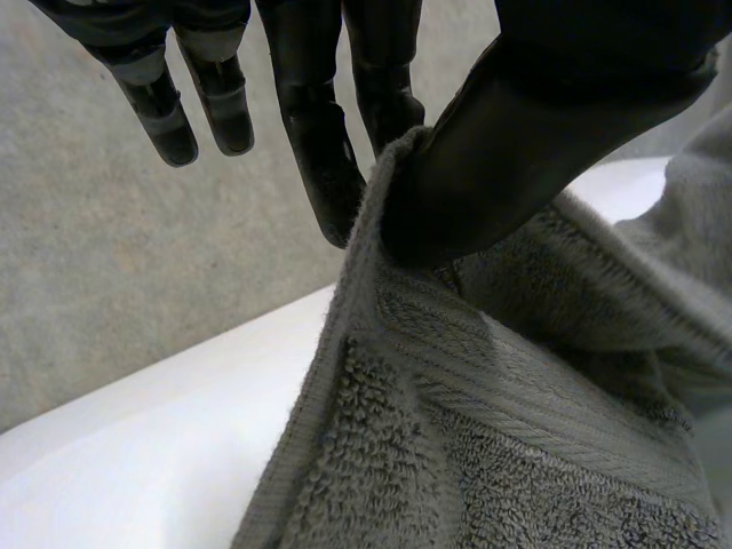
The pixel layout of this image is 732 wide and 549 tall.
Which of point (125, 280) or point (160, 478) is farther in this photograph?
point (125, 280)

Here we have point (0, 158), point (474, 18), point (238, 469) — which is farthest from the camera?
point (474, 18)

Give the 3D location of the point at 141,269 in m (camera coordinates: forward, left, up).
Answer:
(0.611, 0.309, 0.012)

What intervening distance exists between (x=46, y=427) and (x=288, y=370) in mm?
307

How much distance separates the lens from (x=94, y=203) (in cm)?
57.3

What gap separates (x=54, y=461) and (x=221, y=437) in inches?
6.59

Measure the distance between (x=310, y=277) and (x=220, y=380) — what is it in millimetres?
248

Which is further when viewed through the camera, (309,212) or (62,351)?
(309,212)

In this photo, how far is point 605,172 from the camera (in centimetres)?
94.0

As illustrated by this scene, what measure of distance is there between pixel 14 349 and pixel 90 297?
4.16 inches

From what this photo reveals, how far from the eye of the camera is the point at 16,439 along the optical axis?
526 mm

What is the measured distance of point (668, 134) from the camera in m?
1.035

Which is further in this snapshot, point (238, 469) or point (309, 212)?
point (309, 212)

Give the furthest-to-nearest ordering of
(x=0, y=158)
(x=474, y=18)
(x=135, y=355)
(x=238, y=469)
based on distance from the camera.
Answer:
(x=474, y=18) > (x=135, y=355) > (x=0, y=158) > (x=238, y=469)

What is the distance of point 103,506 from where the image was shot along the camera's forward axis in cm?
36.3

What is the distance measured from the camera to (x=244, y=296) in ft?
2.230

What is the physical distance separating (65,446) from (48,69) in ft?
1.423

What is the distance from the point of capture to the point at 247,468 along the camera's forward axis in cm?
37.8

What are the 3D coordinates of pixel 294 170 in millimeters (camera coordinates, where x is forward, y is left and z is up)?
(684, 111, 164)

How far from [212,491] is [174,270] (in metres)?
0.357

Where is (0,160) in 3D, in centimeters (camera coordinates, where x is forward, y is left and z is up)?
(52.4, 43.2, 13.9)

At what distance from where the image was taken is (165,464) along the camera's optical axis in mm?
396

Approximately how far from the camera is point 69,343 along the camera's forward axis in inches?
23.05
